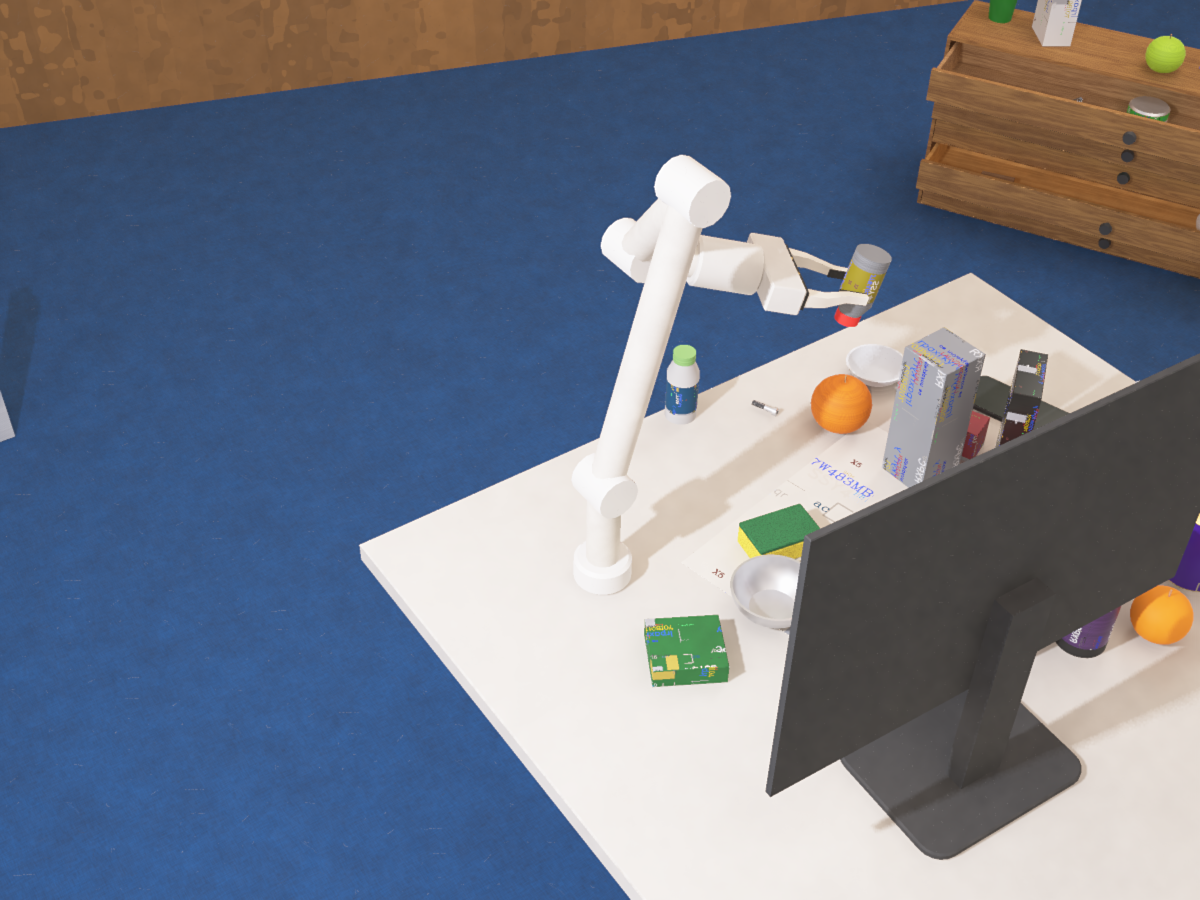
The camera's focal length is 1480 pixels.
Where along the depth axis is point [247, 871], counting from the camera? [m] Digits only. 2.15
Distance between the bottle at [682, 386] and the monitor at [981, 610] please
[m] Digits only. 0.66
depth of the monitor at [981, 610]
[m] Digits only. 1.39
Estimate how far from the lens the box at [932, 406] is. [m] Digits only. 1.81
what's the real distance point [812, 6] to the box at [932, 406]
[m] Digits only. 2.74
Estimate how far from the lens the bottle at [682, 386] is. [m] Digits only. 1.95
What is the direct line distance between point [1016, 771] and point [358, 650]? [m] Digits only. 1.24
